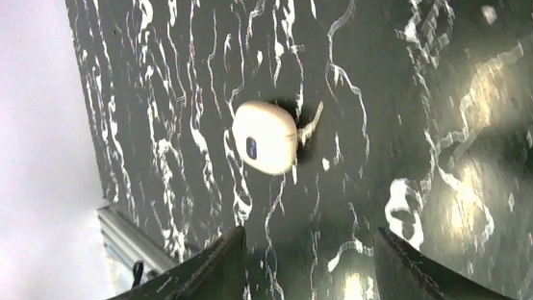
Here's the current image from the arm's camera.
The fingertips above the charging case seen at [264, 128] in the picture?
No.
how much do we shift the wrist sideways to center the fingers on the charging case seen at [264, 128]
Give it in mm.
Approximately 29mm left.
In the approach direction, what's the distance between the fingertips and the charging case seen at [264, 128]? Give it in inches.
Close to 4in.
